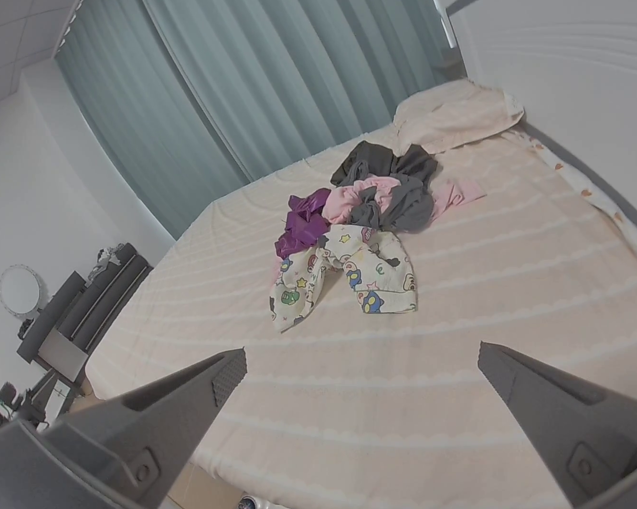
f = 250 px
Taking depth into account, the surface at (182, 50) and the surface at (165, 60) are 0.193m apart.
In the real scene, the surface at (319, 439) and the surface at (470, 421) are separated by 0.198m, point to point.
The distance from the camera to the surface at (182, 50) comes out to 1.351m.
Of the surface at (489, 246) and the surface at (470, 421), the lower depth value goes to the surface at (470, 421).
Of the surface at (165, 60) and the surface at (319, 439), the one with the larger depth is the surface at (165, 60).
Along the camera's viewing axis, the surface at (369, 68) is 1.220m out.
